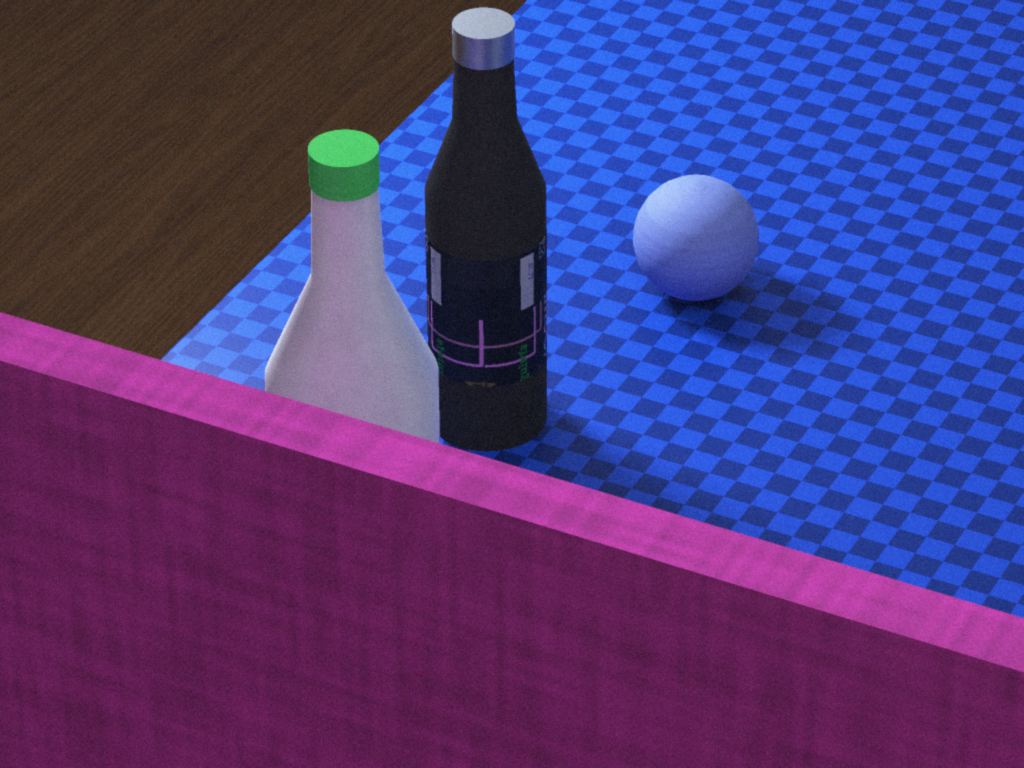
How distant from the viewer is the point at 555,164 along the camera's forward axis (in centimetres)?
220.9

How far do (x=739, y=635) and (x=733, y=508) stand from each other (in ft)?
3.081

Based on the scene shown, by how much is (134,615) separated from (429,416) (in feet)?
1.989

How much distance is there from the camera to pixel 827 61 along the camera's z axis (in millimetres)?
2300

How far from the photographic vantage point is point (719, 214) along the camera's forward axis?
2056 mm

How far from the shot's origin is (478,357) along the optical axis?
1953mm

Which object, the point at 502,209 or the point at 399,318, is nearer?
the point at 399,318

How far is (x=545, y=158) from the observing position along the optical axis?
2.214 meters

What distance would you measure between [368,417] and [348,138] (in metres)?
0.122

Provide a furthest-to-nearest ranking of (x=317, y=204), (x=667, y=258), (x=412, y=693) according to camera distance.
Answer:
(x=667, y=258) > (x=317, y=204) > (x=412, y=693)

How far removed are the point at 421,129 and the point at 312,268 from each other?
0.568m

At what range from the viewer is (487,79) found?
1.879m

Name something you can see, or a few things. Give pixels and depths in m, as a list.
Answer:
- ball (696, 237): 2.052 m

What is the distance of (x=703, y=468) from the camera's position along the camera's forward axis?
1.973 metres

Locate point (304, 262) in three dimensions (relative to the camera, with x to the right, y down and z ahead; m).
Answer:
(-0.112, -0.066, 2.129)

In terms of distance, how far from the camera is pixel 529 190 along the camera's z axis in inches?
75.33

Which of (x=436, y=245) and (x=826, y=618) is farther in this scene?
(x=436, y=245)

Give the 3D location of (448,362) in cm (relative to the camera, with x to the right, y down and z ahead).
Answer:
(-3.2, -1.1, 196.3)
